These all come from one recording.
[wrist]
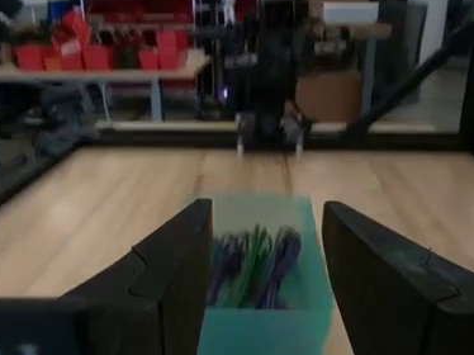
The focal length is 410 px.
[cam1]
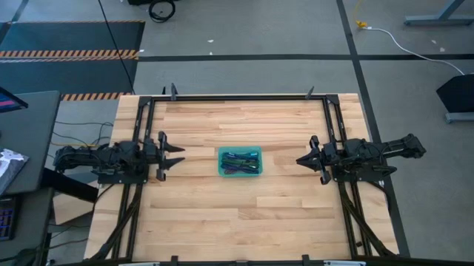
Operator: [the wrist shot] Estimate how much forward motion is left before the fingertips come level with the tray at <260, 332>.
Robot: 4.4 inches more.
